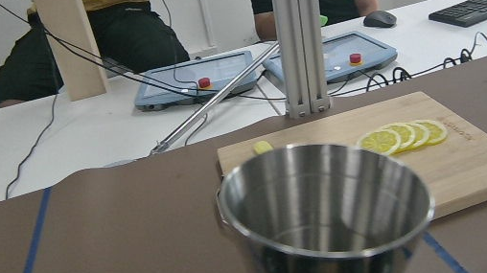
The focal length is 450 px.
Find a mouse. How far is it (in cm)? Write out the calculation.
Position in the image: (379, 18)
Opposite edges: (364, 19), (396, 19)
Size in pixels = 396 - 364 = 32 px
Physical size ≈ 9.6 cm
Distance = focal length · physical size / size in pixels = 450 · 9.6 / 32 = 135.0 cm
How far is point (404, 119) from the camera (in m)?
0.630
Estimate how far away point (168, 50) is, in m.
1.411
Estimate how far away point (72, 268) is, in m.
0.480
